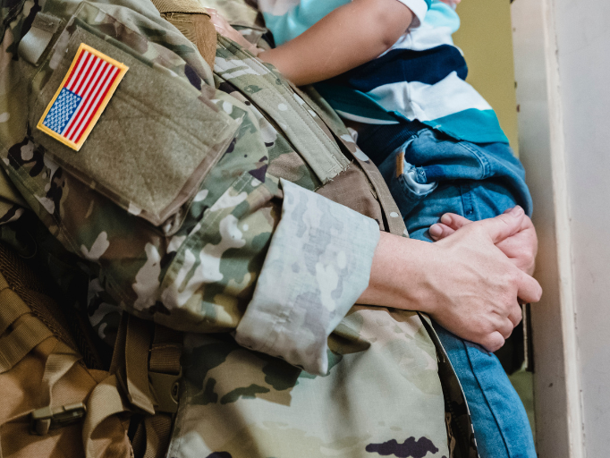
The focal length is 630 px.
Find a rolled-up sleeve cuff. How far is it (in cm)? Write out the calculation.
Position in the image: (309, 278)
Endpoints: (281, 357), (335, 203)
Size in pixels = √((335 - 281)² + (357 - 203)²) = 163 px
Real size ≈ 15.1 cm
Depth = focal length · real size / size in pixels = 630 · 15.1 / 163 = 58.4 cm
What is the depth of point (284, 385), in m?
0.620
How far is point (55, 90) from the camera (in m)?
0.565
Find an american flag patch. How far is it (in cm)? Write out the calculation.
Position in the image: (81, 97)
Endpoints: (57, 139), (105, 55)
Size in pixels = √((105 - 57)² + (139 - 55)²) = 97 px
Real size ≈ 8.6 cm
Depth = focal length · real size / size in pixels = 630 · 8.6 / 97 = 55.9 cm
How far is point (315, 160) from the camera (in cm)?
69.2
